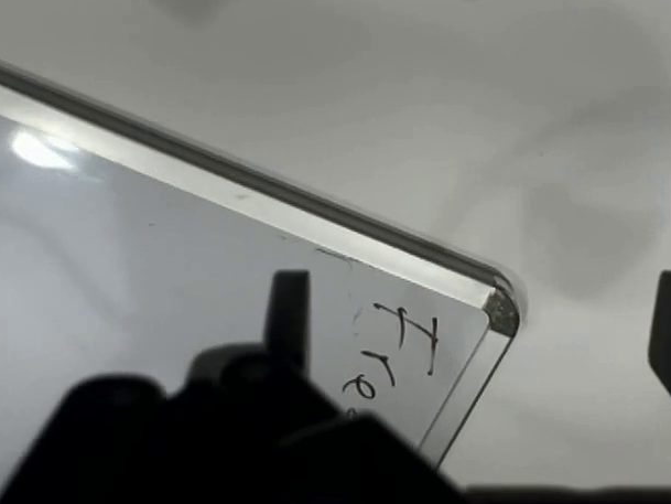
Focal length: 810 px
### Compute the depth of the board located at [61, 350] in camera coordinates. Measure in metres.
0.362 m.

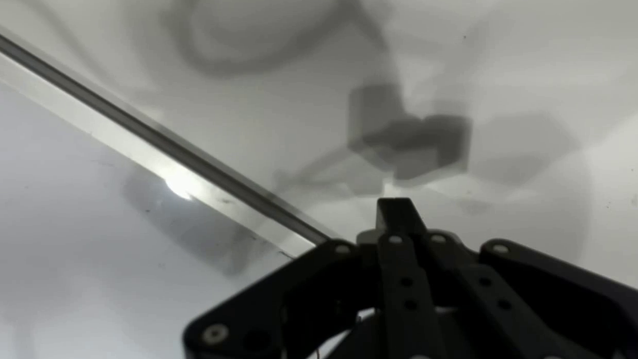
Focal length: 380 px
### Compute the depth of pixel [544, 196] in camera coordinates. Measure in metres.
0.195 m.

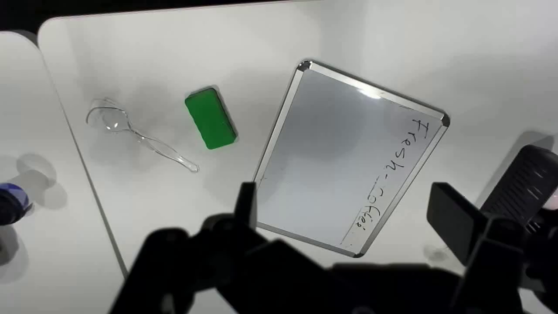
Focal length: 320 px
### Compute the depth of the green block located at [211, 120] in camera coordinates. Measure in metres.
0.562 m.

